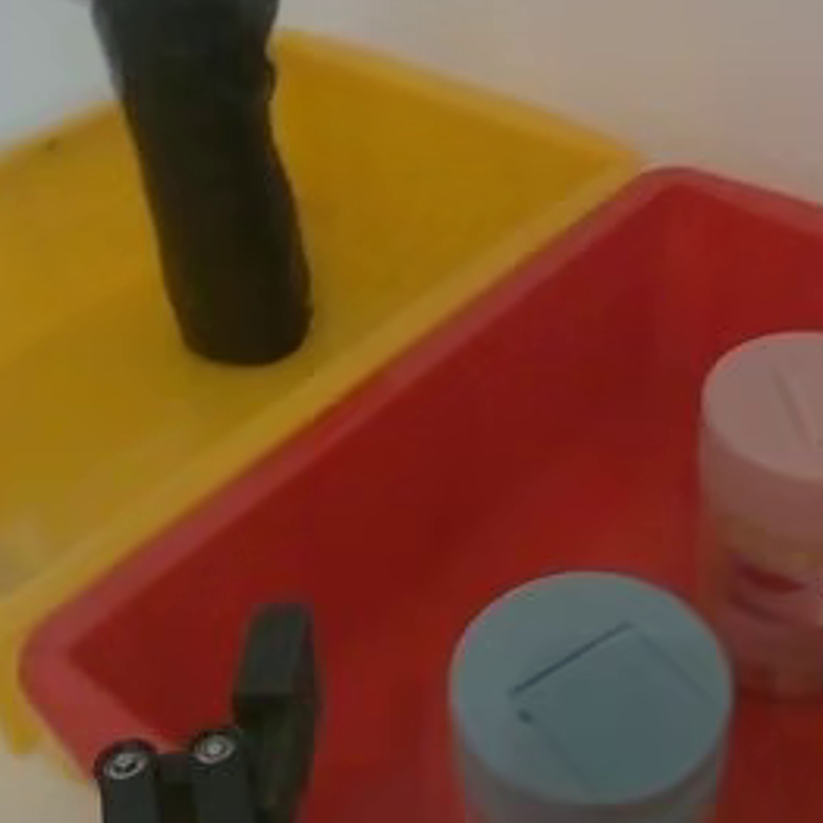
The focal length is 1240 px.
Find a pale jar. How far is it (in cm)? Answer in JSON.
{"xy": [805, 510], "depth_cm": 26.9}
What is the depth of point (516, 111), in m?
0.402
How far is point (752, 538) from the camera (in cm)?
27.5
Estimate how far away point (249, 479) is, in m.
0.288
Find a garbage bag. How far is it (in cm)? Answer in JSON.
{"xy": [208, 117], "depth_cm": 35.6}
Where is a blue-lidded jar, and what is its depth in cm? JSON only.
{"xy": [588, 717], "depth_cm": 21.7}
